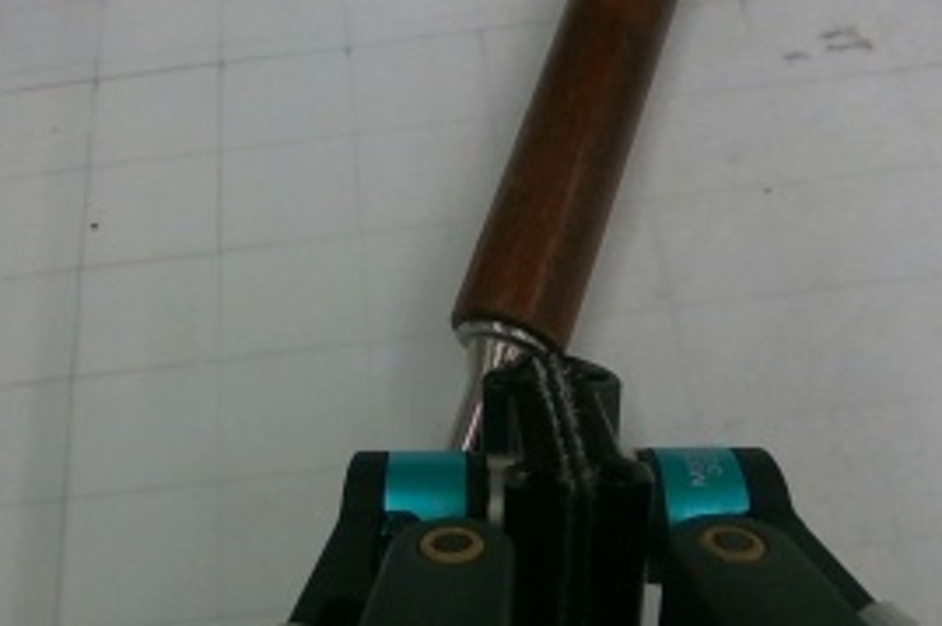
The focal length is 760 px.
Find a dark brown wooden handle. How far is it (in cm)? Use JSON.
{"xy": [530, 271], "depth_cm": 9.8}
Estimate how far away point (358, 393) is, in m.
0.117
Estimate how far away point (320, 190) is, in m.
0.130
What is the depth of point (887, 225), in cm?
12.1
